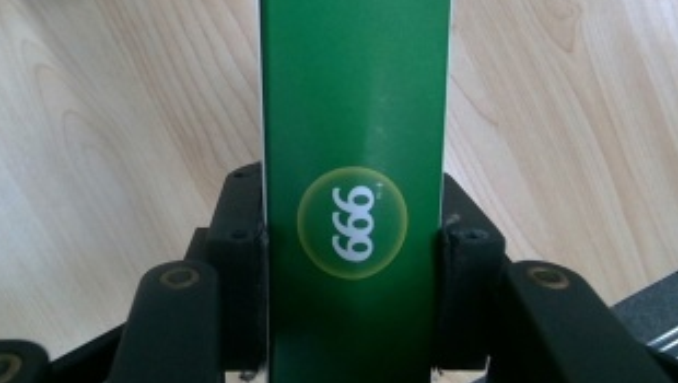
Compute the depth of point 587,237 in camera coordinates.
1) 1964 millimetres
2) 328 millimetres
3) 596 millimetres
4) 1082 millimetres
2) 328 millimetres
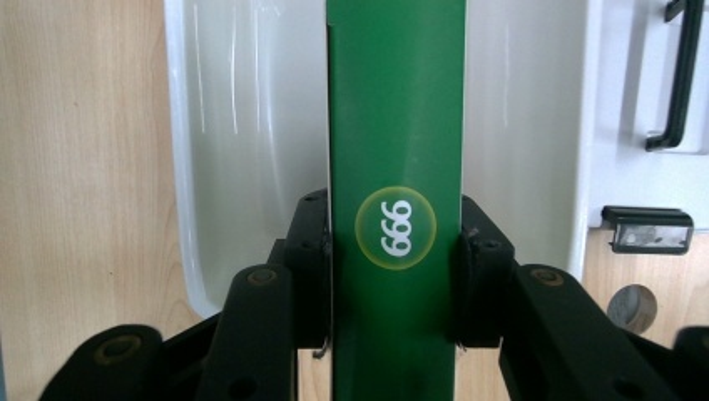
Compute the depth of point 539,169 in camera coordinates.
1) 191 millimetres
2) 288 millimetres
2) 288 millimetres
